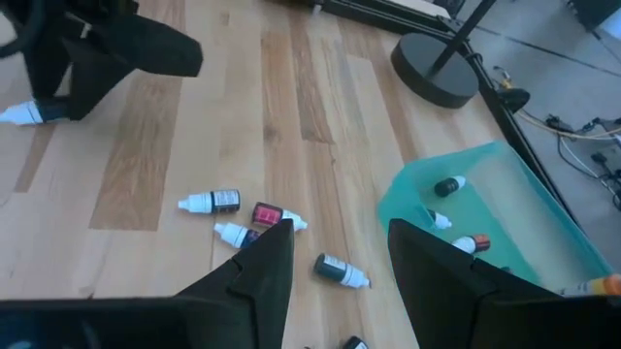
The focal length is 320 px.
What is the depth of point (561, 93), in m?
2.918
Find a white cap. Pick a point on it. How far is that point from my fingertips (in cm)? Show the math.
Where the fingertips would meet: pixel (342, 230), depth ≈ 10.9 cm
White cap: pixel (197, 204), depth ≈ 25.5 cm
Ahead = object depth - fingertip depth = 25.5 - 10.9 = 14.6 cm
Right of the fingertips ≈ -10.3 cm
Down from the fingertips ≈ 0.4 cm
Straight-line distance = sqrt(ahead^2 + right^2 + down^2) = sqrt(14.6^2 + (-10.3)^2 + 0.4^2) = 17.9 cm
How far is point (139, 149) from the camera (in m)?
0.278
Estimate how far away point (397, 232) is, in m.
0.096
